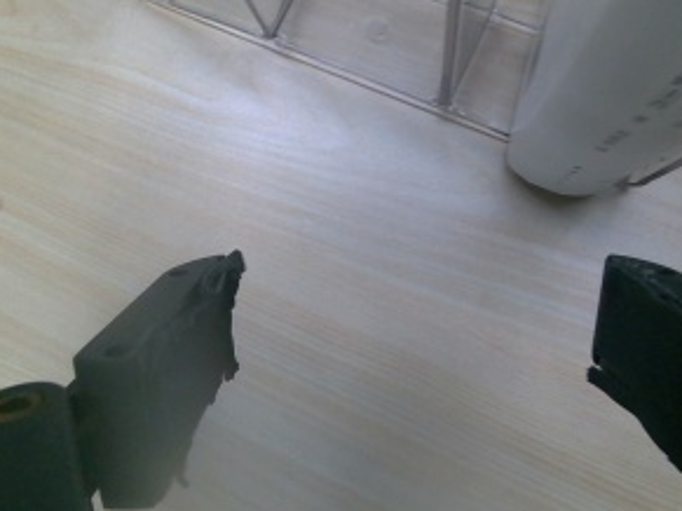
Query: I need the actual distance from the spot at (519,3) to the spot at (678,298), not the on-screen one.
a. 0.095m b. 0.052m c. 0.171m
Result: c. 0.171m
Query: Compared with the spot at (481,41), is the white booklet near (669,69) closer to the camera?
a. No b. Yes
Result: b. Yes
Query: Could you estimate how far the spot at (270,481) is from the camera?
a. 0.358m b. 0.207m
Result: b. 0.207m
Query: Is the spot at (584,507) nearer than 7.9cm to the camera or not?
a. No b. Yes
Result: a. No
